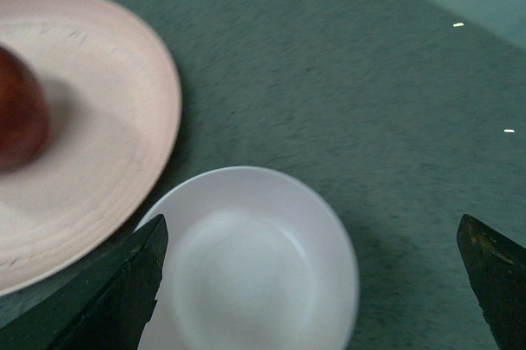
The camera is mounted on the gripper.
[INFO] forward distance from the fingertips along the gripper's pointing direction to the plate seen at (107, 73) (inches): 7.9
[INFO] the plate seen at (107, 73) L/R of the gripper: left
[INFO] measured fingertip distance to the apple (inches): 7.9
